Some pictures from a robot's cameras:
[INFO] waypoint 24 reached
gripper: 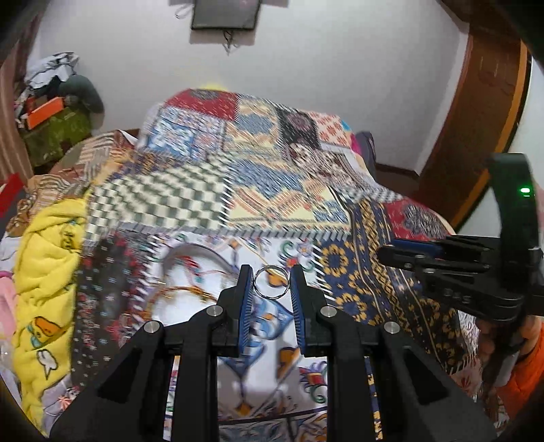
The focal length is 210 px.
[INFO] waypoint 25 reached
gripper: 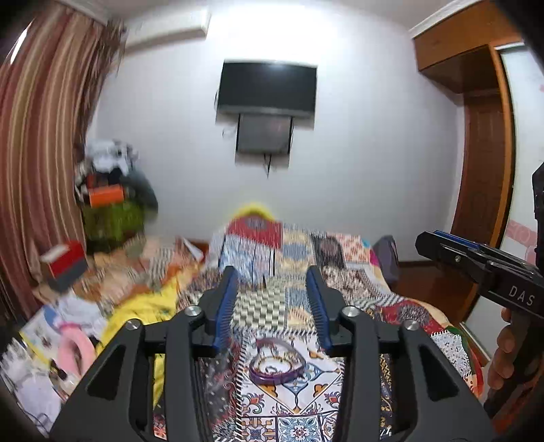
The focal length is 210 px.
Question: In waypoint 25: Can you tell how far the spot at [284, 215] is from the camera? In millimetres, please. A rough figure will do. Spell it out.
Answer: one thousand six hundred eighty-seven millimetres

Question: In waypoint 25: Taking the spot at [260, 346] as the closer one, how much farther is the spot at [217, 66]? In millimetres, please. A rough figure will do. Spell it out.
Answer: nine hundred fifty-two millimetres

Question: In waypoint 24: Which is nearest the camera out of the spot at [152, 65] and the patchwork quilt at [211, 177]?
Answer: the patchwork quilt at [211, 177]

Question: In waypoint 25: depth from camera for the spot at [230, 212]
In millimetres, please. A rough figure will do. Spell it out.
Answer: one thousand six hundred seventy-one millimetres

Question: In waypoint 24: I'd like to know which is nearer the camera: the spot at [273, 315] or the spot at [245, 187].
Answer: the spot at [273, 315]

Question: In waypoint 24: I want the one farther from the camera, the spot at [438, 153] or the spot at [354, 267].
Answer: the spot at [438, 153]

